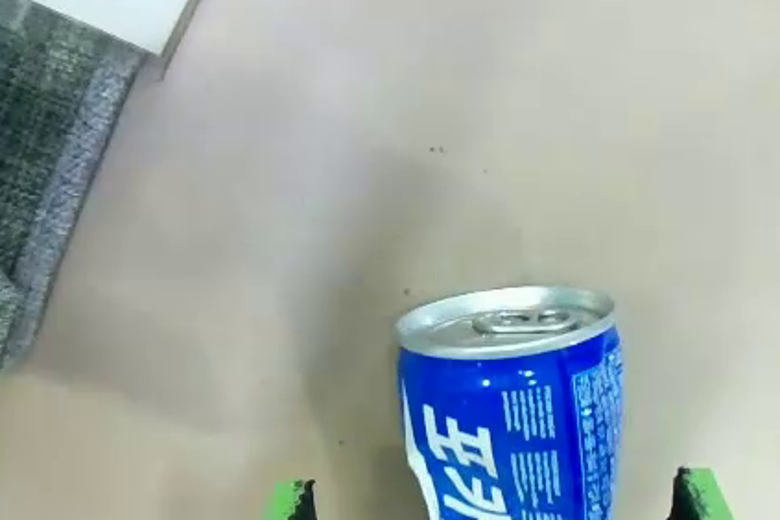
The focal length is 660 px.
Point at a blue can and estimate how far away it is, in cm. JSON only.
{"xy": [508, 369], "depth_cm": 13.0}
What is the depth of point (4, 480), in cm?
15.8
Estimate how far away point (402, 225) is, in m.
0.169
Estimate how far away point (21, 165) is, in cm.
13.3
